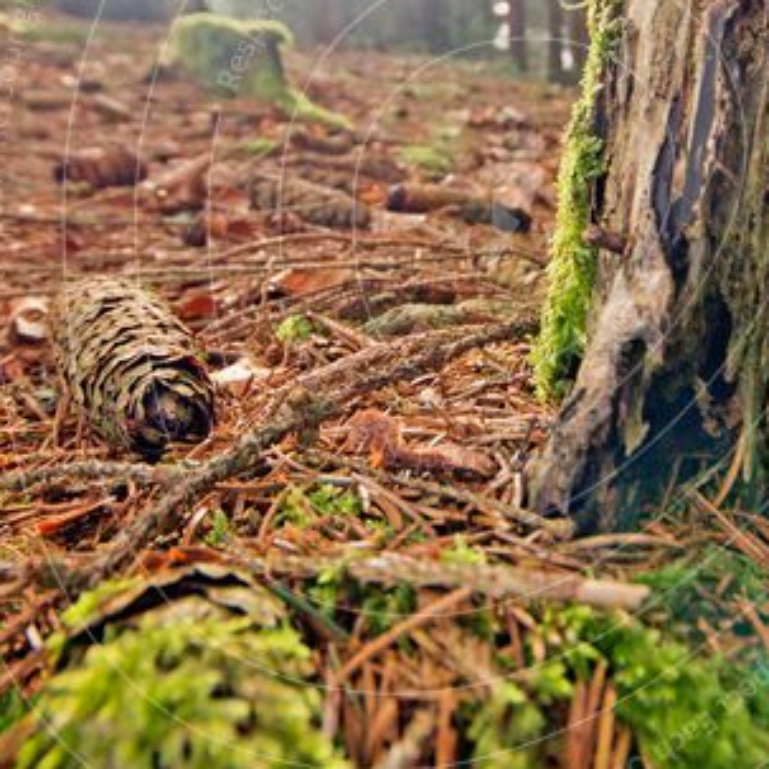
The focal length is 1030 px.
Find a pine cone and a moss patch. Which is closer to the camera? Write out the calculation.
Pine cone: pixel (130, 366), depth ≈ 45.6 cm
Moss patch: pixel (171, 755), depth ≈ 28.6 cm
Compare the depths: 28.6 < 45.6
Answer: moss patch
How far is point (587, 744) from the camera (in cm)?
31.6
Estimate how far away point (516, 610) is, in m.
0.341
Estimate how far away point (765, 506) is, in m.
0.391
